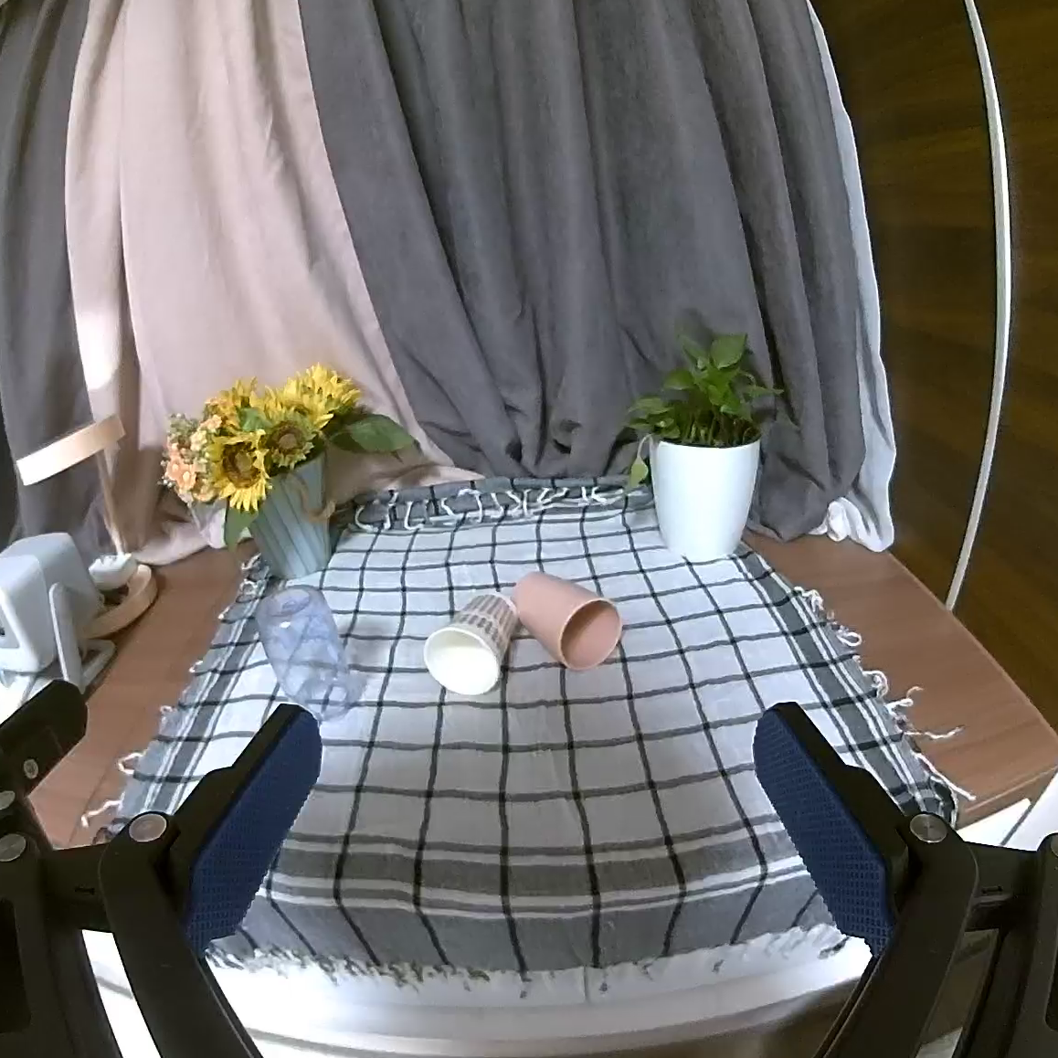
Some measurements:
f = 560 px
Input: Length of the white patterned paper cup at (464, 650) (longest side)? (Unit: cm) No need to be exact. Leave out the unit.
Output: 10
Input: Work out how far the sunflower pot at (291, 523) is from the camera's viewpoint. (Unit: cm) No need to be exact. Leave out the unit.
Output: 69
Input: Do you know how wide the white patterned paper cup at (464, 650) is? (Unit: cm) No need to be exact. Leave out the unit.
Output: 6
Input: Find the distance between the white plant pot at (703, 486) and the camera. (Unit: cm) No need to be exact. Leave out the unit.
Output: 64
